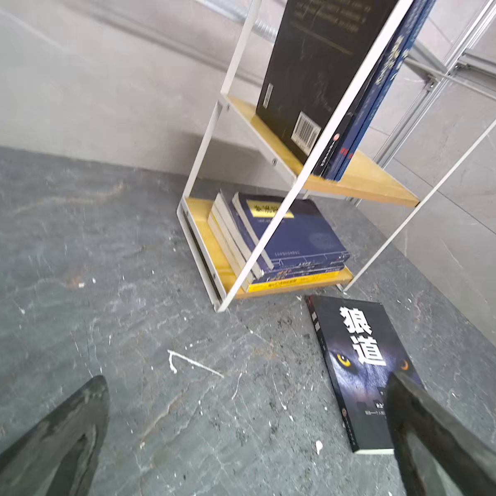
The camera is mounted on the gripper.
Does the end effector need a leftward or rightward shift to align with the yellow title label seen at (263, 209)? Right
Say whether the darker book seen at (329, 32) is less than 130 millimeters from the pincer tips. No
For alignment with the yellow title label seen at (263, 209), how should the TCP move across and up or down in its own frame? Right: 2.5 centimeters and down: 6.9 centimeters
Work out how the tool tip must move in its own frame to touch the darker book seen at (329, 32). Right: 7.6 centimeters, up: 13.1 centimeters and forward: 24.8 centimeters
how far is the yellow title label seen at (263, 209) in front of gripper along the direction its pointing 34.0 centimeters
